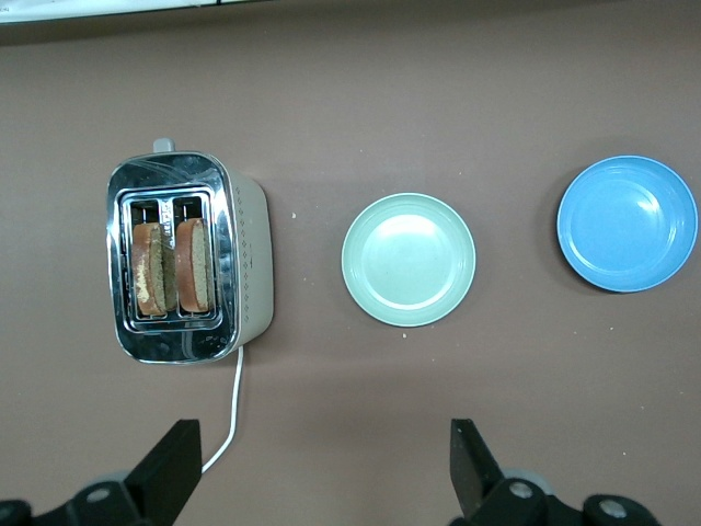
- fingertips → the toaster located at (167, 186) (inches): 16.2
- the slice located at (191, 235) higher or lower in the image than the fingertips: higher
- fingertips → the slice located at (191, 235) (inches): 13.7
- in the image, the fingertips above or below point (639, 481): above
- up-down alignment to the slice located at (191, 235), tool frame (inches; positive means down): -2.8
